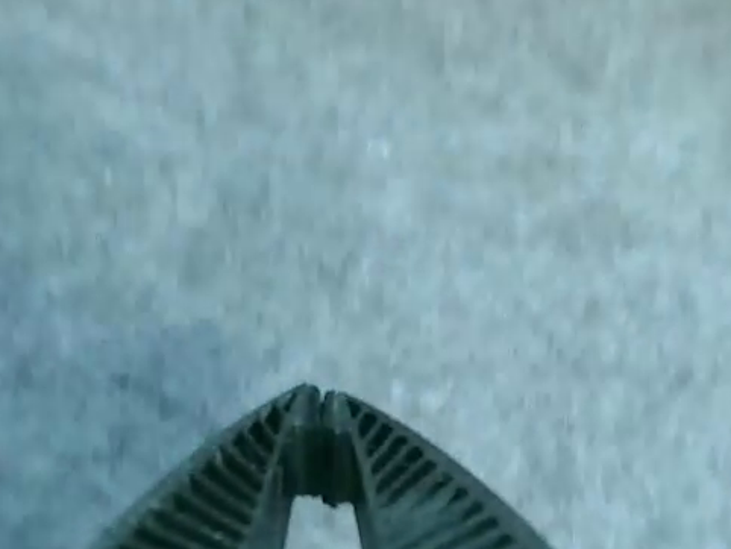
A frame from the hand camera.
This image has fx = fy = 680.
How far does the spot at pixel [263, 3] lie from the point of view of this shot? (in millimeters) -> Around 203 mm.
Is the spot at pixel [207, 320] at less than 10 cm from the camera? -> no
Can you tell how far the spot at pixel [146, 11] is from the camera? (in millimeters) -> Somewhere near 194 mm.
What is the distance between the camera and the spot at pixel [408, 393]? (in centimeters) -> 16.8 cm from the camera.
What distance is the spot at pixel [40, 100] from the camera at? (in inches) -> 7.0 in or so.
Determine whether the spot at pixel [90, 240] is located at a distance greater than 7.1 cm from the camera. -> yes
